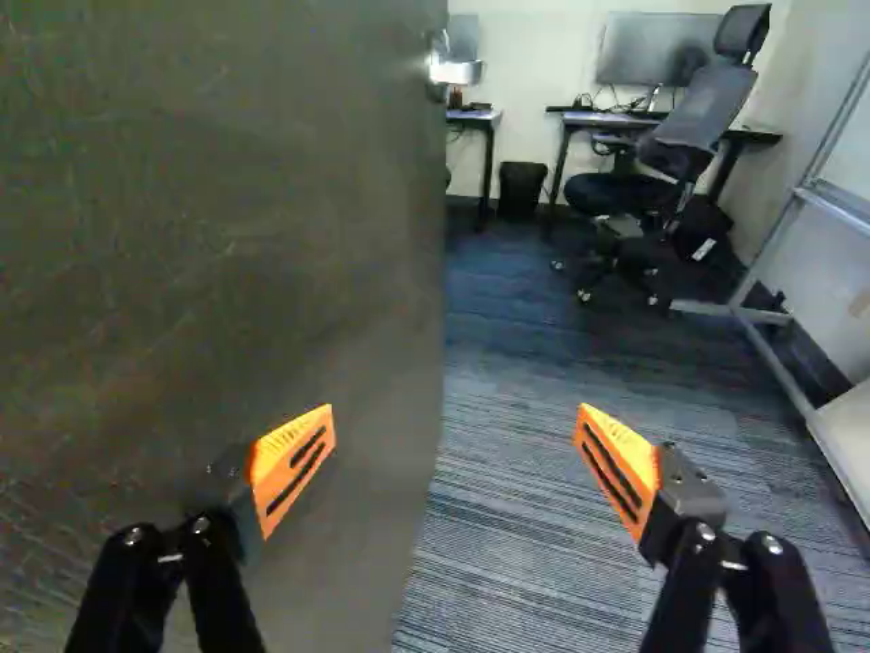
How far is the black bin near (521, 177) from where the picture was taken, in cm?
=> Somewhere near 247.0 cm.
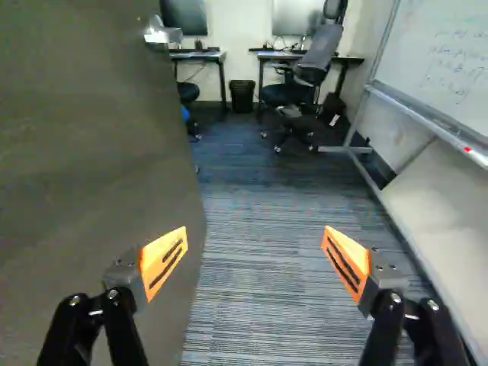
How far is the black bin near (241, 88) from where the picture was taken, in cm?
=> Somewhere near 252.2 cm.
